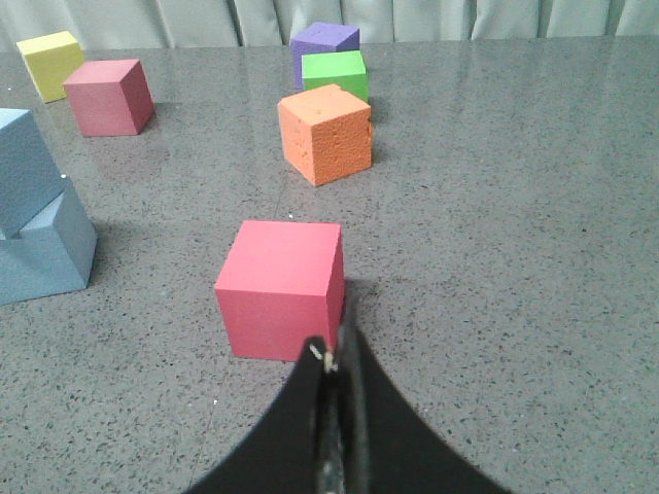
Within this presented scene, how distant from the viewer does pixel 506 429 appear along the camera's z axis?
26.4cm

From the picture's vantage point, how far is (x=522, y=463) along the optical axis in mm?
250

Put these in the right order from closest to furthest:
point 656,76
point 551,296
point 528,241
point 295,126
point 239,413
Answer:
point 239,413
point 551,296
point 528,241
point 295,126
point 656,76

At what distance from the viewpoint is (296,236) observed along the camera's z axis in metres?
0.303

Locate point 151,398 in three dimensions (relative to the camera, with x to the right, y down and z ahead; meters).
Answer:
(-0.100, 0.094, 0.292)

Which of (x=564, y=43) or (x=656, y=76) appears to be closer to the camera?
(x=656, y=76)

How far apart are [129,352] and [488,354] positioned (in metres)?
0.219

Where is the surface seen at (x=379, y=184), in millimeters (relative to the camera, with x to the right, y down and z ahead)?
(47, -44, 444)

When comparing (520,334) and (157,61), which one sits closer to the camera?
(520,334)

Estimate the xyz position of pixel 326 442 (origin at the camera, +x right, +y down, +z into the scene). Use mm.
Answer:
(0, 35, 86)

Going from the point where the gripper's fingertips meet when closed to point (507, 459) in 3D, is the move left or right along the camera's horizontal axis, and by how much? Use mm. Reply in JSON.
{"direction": "right", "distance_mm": 86}

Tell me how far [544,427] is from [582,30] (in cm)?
60.3

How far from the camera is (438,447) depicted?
0.232 feet

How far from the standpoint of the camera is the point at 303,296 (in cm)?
26.6

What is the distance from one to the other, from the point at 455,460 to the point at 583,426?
0.237 meters

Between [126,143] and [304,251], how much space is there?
328 mm

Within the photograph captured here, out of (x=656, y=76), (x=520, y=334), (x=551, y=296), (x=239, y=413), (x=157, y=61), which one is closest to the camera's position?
(x=239, y=413)

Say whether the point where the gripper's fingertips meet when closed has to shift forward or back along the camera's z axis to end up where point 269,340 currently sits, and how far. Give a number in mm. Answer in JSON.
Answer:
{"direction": "forward", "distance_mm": 178}

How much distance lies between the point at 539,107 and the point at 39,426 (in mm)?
517

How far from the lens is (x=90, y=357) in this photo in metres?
0.318

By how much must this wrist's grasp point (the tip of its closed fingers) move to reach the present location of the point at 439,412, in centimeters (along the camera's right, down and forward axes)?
(5.8, 6.3, 15.8)

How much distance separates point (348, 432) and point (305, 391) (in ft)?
0.034

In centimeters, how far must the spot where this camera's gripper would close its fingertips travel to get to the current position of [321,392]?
2.8

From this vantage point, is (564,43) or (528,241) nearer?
(528,241)

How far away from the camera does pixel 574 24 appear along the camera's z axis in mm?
676

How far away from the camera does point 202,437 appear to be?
0.271m

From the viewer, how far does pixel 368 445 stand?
7.2 centimetres
